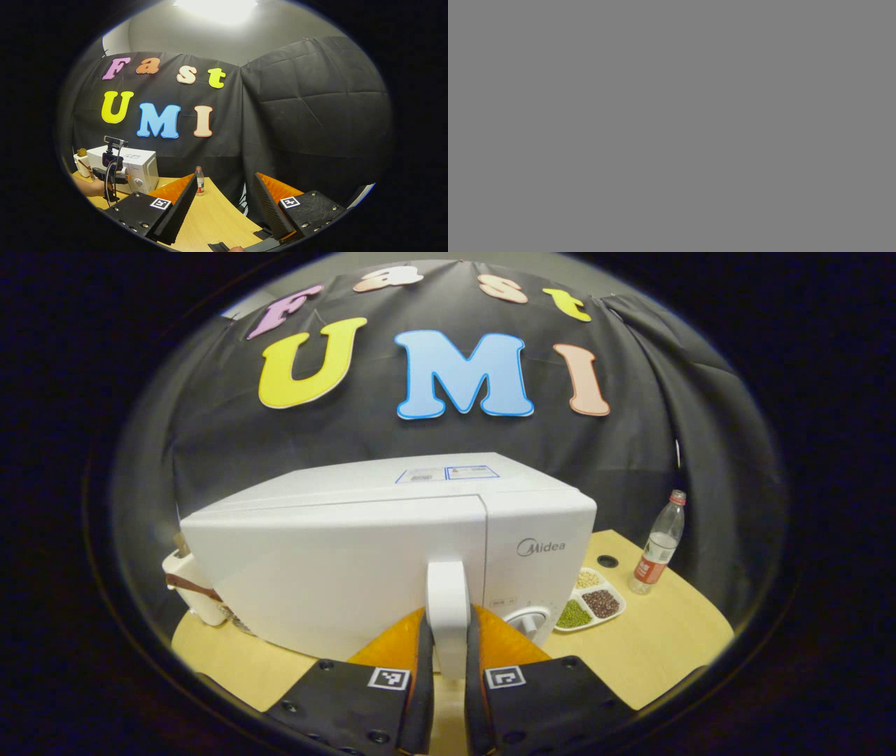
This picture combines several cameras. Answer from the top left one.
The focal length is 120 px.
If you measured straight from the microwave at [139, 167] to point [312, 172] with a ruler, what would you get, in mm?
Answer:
930mm.
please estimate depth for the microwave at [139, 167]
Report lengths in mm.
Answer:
368mm.
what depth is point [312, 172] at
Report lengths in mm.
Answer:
471mm.
